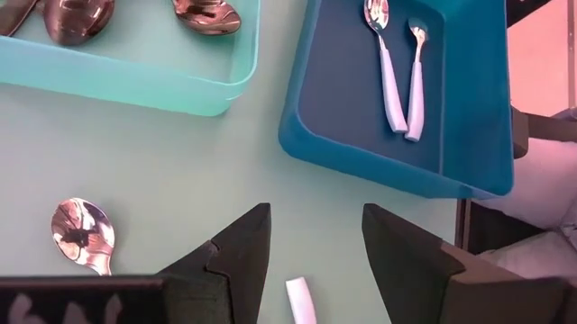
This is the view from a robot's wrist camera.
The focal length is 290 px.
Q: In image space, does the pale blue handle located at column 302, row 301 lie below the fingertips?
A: yes
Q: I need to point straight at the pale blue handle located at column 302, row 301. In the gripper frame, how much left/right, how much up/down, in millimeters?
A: left by 2 mm; down by 110 mm
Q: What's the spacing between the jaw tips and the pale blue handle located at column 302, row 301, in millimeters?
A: 129 mm
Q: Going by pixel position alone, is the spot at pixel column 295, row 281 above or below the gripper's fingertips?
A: below
